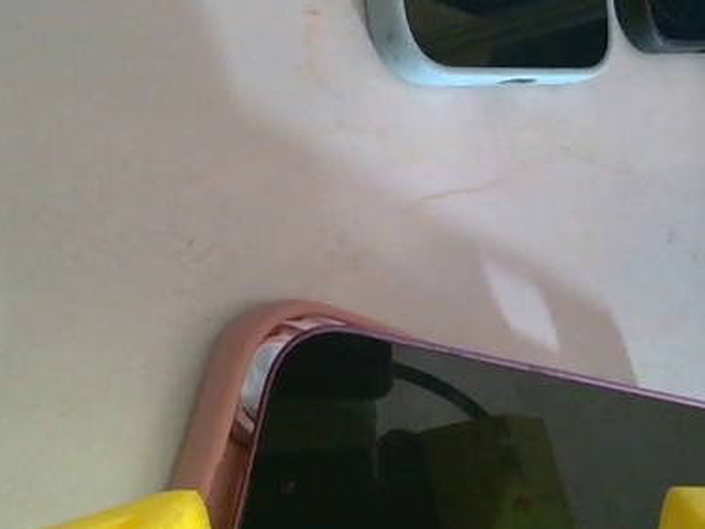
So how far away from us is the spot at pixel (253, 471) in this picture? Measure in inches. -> roughly 4.7in
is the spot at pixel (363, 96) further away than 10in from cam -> no
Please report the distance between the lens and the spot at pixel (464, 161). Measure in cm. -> roughly 16.7cm
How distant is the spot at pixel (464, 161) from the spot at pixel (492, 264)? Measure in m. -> roughly 0.025m
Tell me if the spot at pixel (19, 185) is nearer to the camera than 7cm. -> no
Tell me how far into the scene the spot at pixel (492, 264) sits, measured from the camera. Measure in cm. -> roughly 17.2cm
